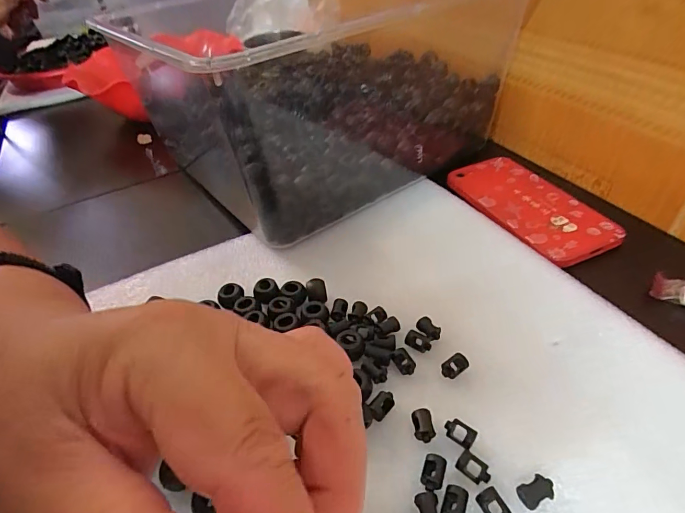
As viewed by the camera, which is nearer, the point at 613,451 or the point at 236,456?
the point at 236,456

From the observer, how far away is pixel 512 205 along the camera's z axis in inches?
13.47

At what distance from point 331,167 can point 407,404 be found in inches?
7.69

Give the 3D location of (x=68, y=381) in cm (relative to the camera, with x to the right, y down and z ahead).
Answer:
(-6.7, 3.0, 10.1)

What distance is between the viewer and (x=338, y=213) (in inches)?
13.31

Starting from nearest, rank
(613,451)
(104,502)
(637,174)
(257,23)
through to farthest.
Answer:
(104,502), (613,451), (637,174), (257,23)

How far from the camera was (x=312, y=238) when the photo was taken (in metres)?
0.33

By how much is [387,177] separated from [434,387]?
195 mm

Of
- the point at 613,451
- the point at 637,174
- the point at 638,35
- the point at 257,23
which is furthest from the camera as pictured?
the point at 257,23

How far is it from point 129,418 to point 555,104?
1.317ft

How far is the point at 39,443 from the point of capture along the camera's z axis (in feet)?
0.32

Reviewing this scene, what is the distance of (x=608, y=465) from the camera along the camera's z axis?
0.624 ft

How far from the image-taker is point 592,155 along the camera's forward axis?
13.91 inches

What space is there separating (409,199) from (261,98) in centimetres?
19.1

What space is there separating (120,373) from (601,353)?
0.783 feet

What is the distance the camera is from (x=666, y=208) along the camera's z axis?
31.1cm

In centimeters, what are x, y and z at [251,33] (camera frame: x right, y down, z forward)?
(-14.1, -34.8, 64.6)

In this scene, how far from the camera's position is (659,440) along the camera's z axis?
0.20m

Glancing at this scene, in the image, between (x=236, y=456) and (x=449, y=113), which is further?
(x=449, y=113)

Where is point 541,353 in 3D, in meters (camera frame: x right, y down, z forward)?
(0.114, 0.055, 0.237)

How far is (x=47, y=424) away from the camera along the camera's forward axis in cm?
9.8

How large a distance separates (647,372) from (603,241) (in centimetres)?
11.4

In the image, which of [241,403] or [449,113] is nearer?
[241,403]
